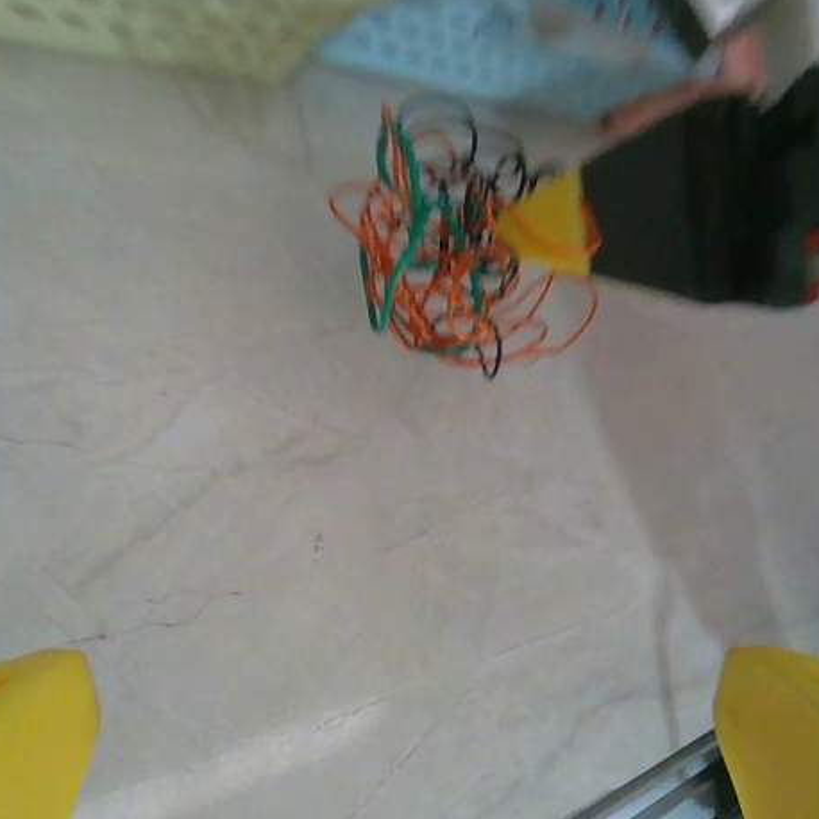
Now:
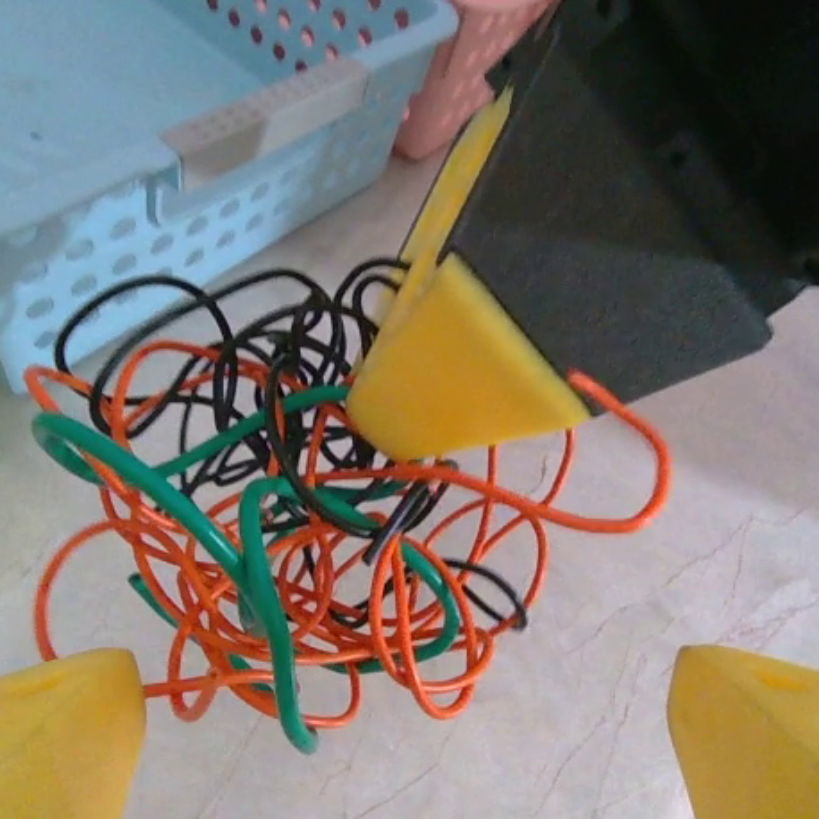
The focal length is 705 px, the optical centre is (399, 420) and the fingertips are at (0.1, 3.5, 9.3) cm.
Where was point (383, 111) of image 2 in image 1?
[624, 87]
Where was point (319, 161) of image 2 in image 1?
[567, 78]
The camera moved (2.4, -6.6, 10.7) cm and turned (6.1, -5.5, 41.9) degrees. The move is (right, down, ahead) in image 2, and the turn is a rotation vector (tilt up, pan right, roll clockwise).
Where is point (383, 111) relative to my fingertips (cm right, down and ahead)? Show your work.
In image 1: (624, 87)
Lens distortion: small
Without the rotation = (624, 87) rotated by (-6.1, 5.5, -41.9) degrees = (432, 80)
Disparity in x = 432 - 383 = 49 px
Pixels from centre = 432 - 399 = 33 px
Depth = (focal length * move right - pixels from centre * move ahead) / disparity = (705 * 2.4 - 33 * 10.7) / 49 = (1692 - 353.1) / 49 = 1338.9 / 49 = 27.3 cm
Right of the camera = (x - centre x) * depth / focal length = (383 - 399) * 27.3 / 705 = -0.6 cm
Down from the camera = (y - centre y) * depth / focal length = (111 - 420) * 27.3 / 705 = -12.0 cm
From the fingertips = (right, down, depth) - fingertips = (-0.6, -12.0, 27.3) - (0.1, 3.5, 9.3) = (-0.7, -15.5, 18.0) cm
Between the fingers? no
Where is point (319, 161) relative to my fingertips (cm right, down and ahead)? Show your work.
In image 1: (567, 78)
Lens distortion: small
Without the rotation = (567, 78) rotated by (-6.1, 5.5, -41.9) degrees = (386, 112)
Disparity in x = 386 - 319 = 67 px
Pixels from centre = 386 - 399 = -13 px
Depth = (focal length * move right - pixels from centre * move ahead) / disparity = (705 * 2.4 - (-13) * 10.7) / 67 = (1692 - (-139.1)) / 67 = 1831.1 / 67 = 27.3 cm
Right of the camera = (x - centre x) * depth / focal length = (319 - 399) * 27.3 / 705 = -3.1 cm
Down from the camera = (y - centre y) * depth / focal length = (161 - 420) * 27.3 / 705 = -10.0 cm
From the fingertips = (right, down, depth) - fingertips = (-3.1, -10.0, 27.3) - (0.1, 3.5, 9.3) = (-3.2, -13.5, 18.0) cm
Between the fingers? no
